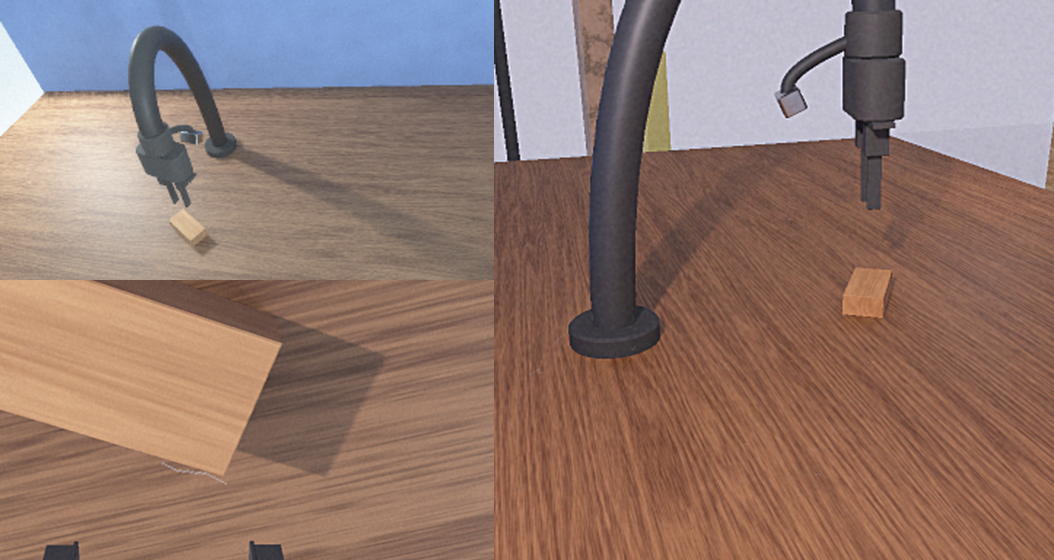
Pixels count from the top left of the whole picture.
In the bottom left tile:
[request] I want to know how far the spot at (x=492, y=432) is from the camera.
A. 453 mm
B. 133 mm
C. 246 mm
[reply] C
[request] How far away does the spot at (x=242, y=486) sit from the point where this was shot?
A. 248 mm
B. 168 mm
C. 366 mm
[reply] A
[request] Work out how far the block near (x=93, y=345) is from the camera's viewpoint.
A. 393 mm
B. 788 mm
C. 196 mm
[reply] C
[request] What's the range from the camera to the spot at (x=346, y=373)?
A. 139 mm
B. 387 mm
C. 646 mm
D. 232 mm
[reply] D
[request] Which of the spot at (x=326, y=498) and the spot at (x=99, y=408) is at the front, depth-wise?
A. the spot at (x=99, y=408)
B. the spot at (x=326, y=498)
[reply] A
